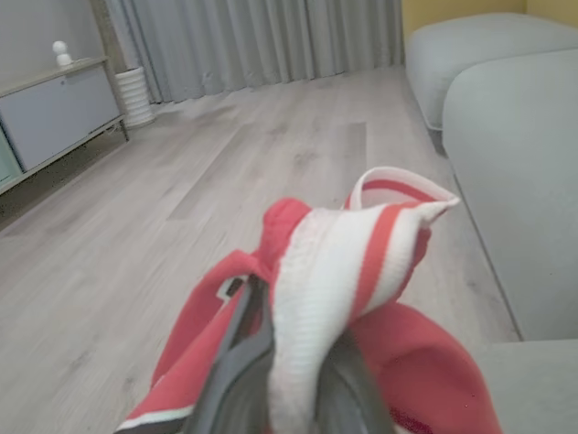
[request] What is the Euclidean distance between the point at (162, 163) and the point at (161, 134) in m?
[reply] Approx. 0.59 metres.
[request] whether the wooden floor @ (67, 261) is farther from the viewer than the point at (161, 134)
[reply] No.
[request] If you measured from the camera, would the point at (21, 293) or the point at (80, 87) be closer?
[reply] The point at (21, 293).
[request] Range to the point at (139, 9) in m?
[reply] Approx. 3.45 metres.
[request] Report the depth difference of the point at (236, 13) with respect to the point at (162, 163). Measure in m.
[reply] Approx. 1.15 metres.
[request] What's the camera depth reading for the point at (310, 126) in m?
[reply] Approx. 2.33 metres.
